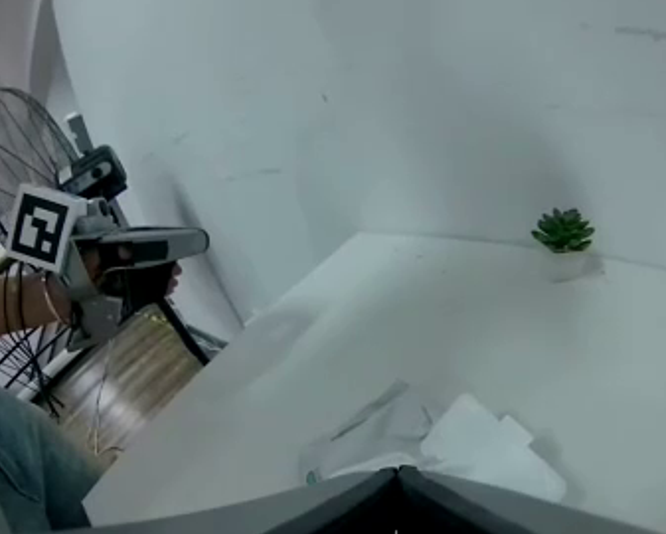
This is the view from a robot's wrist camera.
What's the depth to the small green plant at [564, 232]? Somewhere near 28.5cm.
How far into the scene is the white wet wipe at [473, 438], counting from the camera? Somewhere near 14.2cm.
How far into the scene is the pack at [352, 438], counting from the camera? Close to 18.3cm.
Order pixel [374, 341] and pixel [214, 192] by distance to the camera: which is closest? Pixel [374, 341] is closest.
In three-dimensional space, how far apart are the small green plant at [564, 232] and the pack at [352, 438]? Looks like 31.9cm.
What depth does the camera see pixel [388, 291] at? Pixel [388, 291] sits about 39.3cm away.
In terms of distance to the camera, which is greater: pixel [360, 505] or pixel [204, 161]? The more distant is pixel [204, 161].
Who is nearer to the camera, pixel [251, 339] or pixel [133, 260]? Pixel [133, 260] is the nearer one.
